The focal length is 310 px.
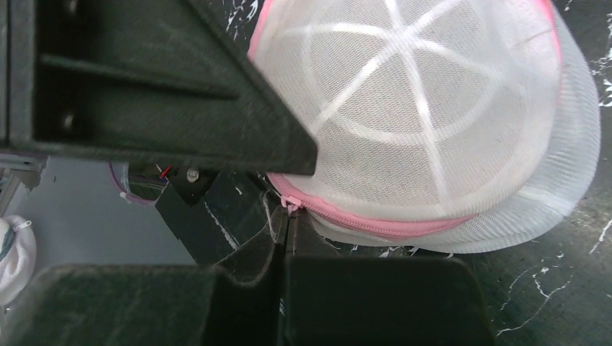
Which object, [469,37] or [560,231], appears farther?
[560,231]

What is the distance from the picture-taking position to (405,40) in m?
0.132

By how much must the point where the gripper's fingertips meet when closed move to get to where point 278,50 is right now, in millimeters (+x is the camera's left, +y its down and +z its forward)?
(6, -79, 4)

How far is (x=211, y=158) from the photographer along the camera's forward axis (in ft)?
0.319

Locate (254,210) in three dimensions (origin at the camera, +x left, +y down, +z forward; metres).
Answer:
(0.055, 0.037, 0.333)

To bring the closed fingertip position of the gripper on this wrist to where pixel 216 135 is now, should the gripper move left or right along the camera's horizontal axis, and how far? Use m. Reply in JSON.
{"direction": "left", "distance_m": 0.020}

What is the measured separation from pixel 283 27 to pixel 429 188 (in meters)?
0.103

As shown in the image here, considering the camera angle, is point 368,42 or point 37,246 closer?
point 368,42

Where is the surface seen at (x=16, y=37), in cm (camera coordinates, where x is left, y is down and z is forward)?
(6.7, -3.2, 7.2)

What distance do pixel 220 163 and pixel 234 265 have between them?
3.6cm

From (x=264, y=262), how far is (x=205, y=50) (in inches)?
2.52

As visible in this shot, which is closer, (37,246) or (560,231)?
(560,231)

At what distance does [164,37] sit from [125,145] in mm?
33

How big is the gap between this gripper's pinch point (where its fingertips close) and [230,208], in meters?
0.214

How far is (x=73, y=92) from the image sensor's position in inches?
3.41

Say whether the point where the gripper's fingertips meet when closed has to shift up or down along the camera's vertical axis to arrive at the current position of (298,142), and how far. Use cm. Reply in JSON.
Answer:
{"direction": "up", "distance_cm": 2.9}

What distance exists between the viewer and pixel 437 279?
3.3 cm

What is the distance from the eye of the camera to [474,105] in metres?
0.130

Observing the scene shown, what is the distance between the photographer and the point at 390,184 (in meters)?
0.134

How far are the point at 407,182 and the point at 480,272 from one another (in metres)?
0.143

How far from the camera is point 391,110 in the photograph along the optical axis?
0.435 feet

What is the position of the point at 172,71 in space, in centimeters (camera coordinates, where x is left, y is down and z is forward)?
(3.9, -3.1, 9.1)

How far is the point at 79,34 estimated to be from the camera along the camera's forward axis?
0.085 meters

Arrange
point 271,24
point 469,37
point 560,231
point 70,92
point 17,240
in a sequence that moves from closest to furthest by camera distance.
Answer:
point 70,92 → point 469,37 → point 271,24 → point 560,231 → point 17,240

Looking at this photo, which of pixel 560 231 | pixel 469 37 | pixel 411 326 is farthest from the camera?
pixel 560 231

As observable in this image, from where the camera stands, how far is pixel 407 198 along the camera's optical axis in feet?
0.439

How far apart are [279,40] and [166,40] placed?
0.074 metres
